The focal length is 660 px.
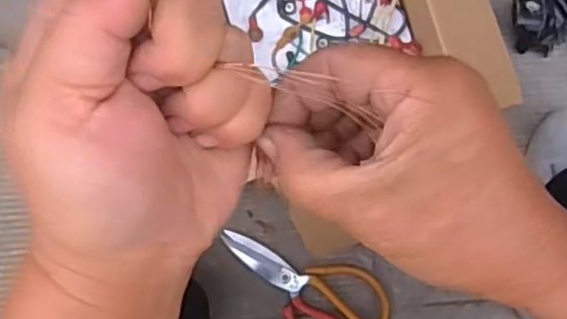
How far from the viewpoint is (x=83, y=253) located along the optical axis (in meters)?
0.229

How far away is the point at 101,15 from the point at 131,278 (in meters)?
0.089

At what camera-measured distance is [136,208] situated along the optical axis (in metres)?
0.223

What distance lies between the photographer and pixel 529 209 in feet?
0.732

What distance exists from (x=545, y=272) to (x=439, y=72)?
80 mm

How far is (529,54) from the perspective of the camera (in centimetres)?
76.8

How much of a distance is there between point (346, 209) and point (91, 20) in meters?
0.100

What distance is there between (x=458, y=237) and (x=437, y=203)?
14 millimetres

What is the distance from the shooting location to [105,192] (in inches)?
8.49

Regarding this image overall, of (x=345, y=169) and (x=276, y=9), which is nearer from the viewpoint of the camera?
(x=345, y=169)

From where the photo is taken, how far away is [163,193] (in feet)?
0.754

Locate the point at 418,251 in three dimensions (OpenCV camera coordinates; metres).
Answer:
(0.046, 0.032, 0.223)

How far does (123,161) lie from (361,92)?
0.274ft

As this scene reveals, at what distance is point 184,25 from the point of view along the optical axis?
0.217 m

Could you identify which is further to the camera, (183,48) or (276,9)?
(276,9)

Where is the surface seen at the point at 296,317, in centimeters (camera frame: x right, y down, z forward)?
(1.8, 17.9, 77.1)

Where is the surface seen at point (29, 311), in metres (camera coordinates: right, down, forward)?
(-0.081, 0.050, 0.240)

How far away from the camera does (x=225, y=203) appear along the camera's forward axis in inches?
9.97

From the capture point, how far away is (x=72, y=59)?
0.209m

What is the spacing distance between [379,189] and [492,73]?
1.644ft
